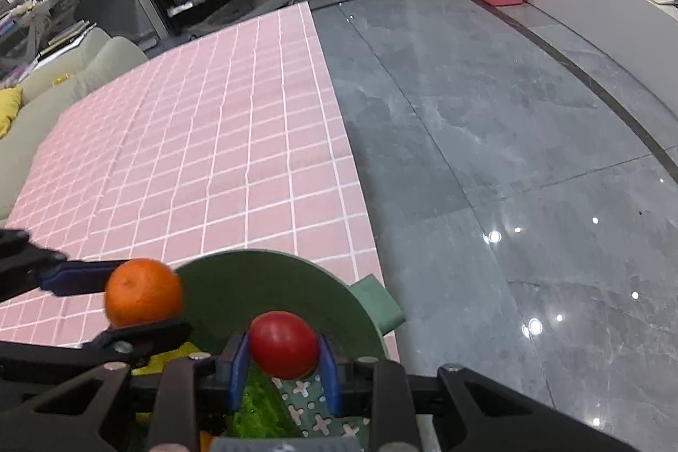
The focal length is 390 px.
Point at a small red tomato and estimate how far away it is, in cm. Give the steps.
Position in the image: (283, 343)
Edges: (283, 312), (283, 379)
Size in pixels = 379 - 312 = 67 px
True size ≈ 2.4 cm
Distance from the camera = focal length × true size / size in pixels = 390 × 2.4 / 67 = 14.0 cm
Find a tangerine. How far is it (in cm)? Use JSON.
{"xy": [144, 291], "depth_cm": 17.2}
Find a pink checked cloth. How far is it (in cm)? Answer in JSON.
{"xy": [219, 145], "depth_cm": 47.6}
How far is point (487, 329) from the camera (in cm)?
63.0
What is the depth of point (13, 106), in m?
1.09
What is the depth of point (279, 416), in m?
0.20
